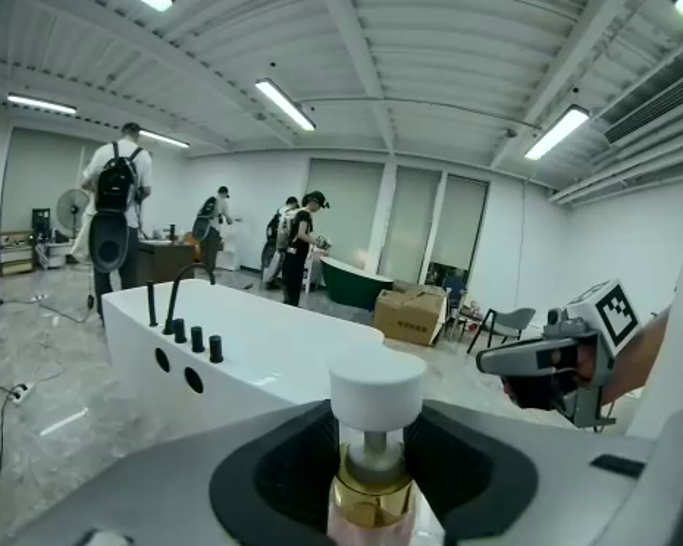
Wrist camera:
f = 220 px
Of the two, pixel x=365, y=103 and pixel x=522, y=234, the farther is pixel x=522, y=234.
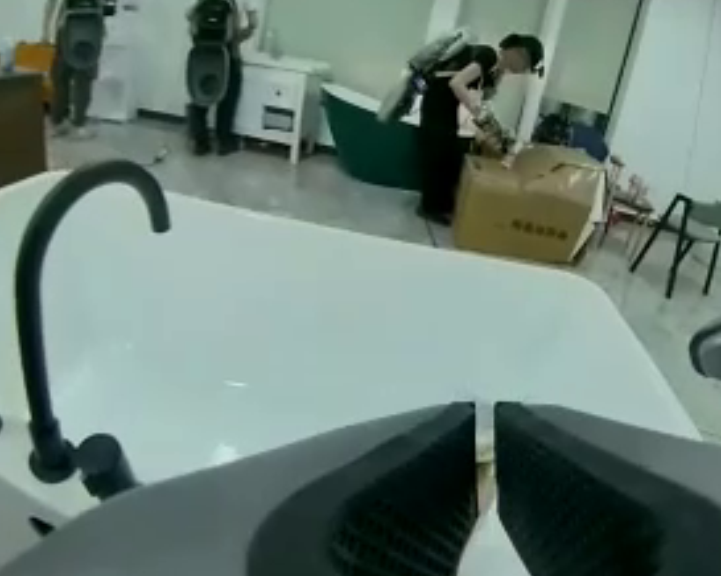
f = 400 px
Of the two, pixel x=117, y=254 and pixel x=534, y=289, the farther is pixel x=117, y=254.
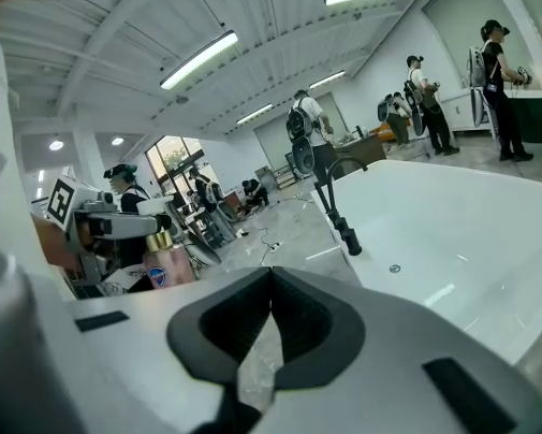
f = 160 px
Of the two, pixel x=289, y=237 and pixel x=213, y=216, the farther is pixel x=213, y=216.
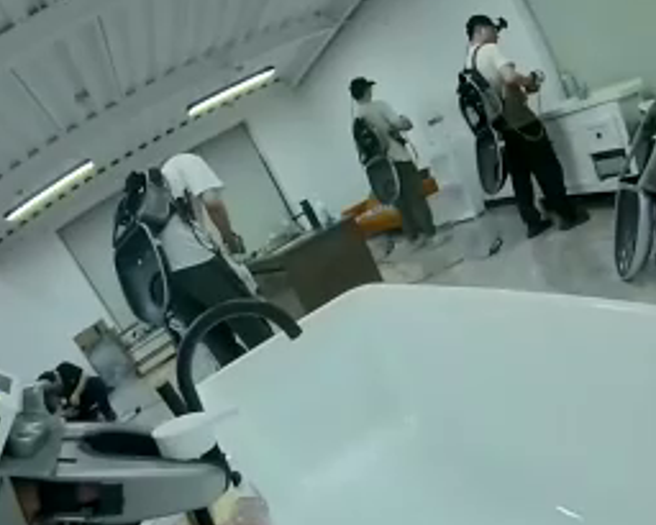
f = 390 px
Of the two, pixel x=265, y=149 and pixel x=78, y=75, the farther is pixel x=265, y=149.
